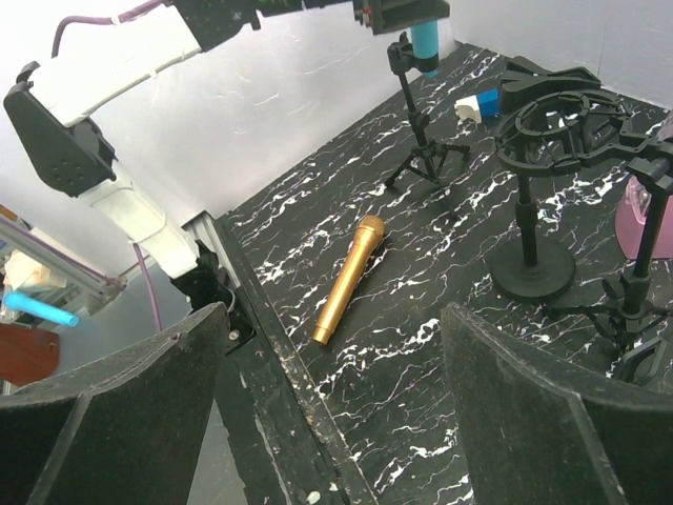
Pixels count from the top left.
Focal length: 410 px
The gold microphone near [349, 278] appears at a camera distance of 66.4 cm.
Of the point at [355, 458] and the point at [597, 481], the one with the larger depth is the point at [355, 458].
From the lens, the shock-mount stand near [528, 215] is about 47.8 cm away.
As far as I can tell, the point at [586, 135] is 30.3 cm from the camera.
The range from the camera to the point at [325, 436] is 56.3 cm.
The range from the camera to the point at [164, 106] is 80.8 cm.
From the viewpoint of this photo, the point at [334, 445] is 55.0 cm away.
